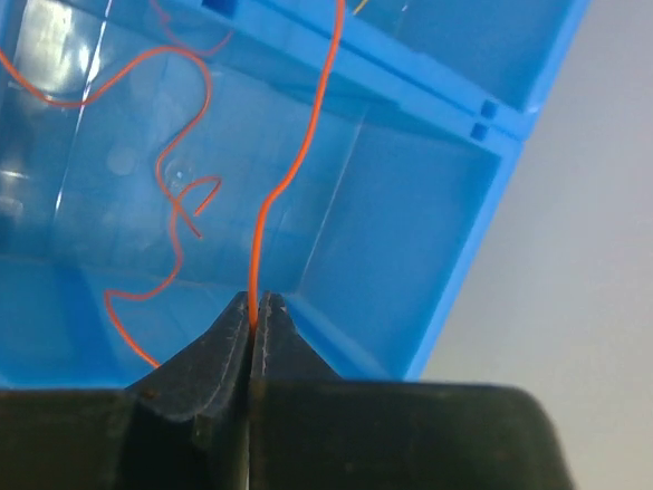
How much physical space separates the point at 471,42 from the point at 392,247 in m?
0.119

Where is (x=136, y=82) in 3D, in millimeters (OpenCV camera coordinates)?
(-96, -83, 233)

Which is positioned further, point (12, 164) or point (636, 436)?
point (636, 436)

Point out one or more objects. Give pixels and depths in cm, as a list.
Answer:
- blue bin (384,181): 30.0 cm

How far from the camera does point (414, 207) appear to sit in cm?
27.8

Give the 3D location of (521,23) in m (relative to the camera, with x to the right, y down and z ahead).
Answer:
(0.095, -0.109, 0.247)

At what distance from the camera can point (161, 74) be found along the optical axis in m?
0.239

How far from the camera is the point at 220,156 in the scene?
0.274m

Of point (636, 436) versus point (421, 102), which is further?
point (636, 436)

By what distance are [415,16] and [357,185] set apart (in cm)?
10.9

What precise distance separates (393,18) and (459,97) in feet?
0.414

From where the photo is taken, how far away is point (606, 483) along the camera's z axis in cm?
28.5

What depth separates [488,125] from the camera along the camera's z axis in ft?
0.750

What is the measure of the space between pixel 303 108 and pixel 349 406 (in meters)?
0.278

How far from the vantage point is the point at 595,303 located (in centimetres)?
30.5

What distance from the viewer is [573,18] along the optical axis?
234mm

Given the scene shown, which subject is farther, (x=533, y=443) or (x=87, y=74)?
(x=87, y=74)

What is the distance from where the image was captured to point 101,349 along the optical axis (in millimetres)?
188
